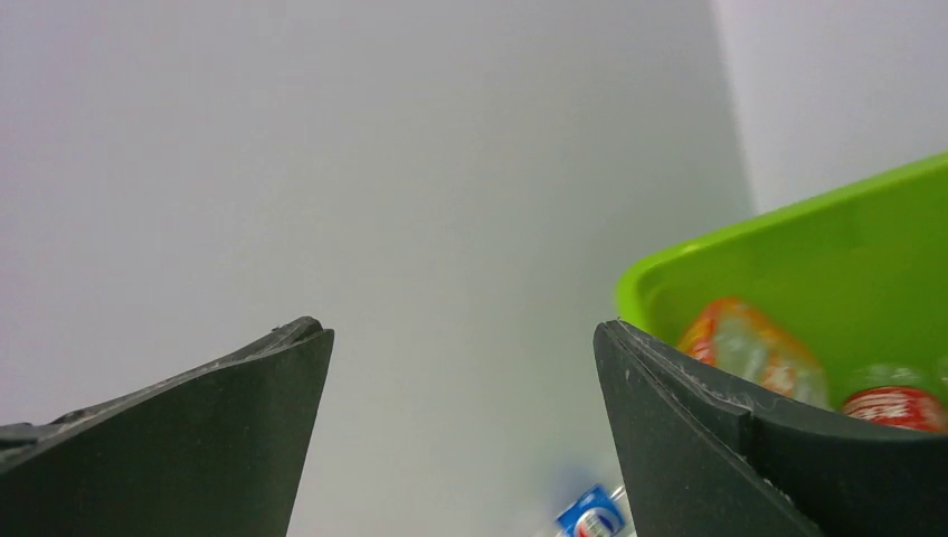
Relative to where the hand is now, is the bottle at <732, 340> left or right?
right
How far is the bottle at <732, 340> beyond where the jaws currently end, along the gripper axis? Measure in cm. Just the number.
11.2
